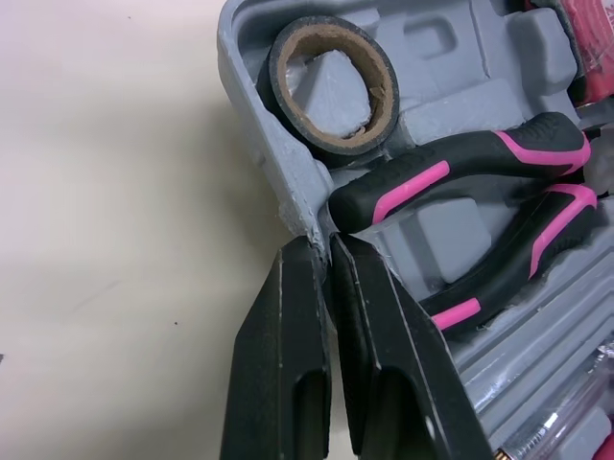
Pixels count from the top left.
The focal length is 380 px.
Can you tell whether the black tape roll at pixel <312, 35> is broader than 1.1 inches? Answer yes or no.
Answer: Yes.
